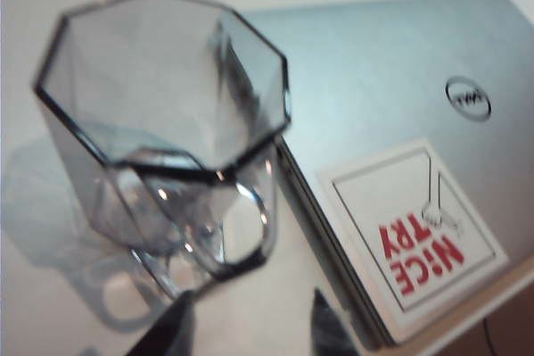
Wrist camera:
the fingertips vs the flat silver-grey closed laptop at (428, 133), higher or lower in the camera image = lower
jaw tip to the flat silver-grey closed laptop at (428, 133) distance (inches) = 8.3
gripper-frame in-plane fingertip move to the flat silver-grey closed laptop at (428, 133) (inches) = 3.9 right, then 1.9 down
